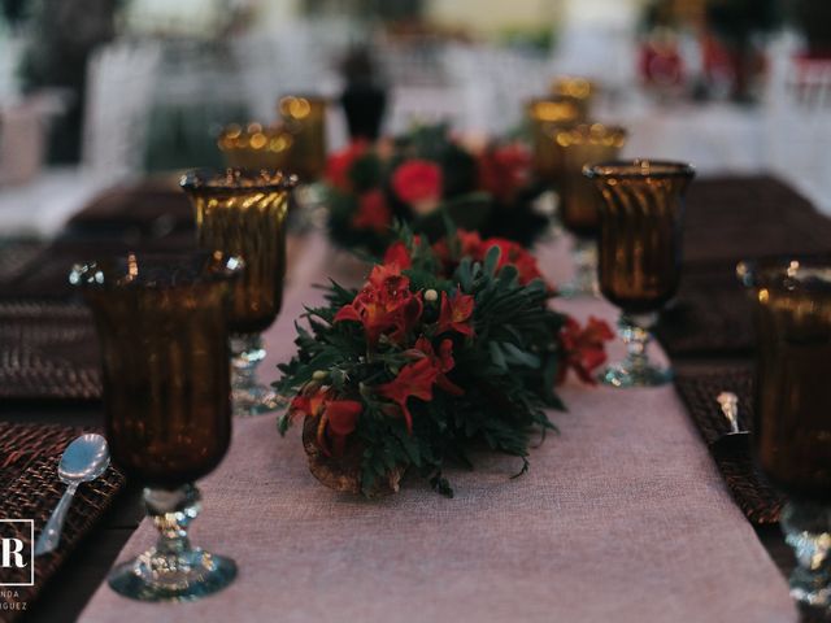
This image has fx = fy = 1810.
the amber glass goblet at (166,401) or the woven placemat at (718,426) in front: The amber glass goblet
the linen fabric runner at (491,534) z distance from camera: 96.4cm
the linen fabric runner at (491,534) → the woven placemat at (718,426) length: 22.4cm
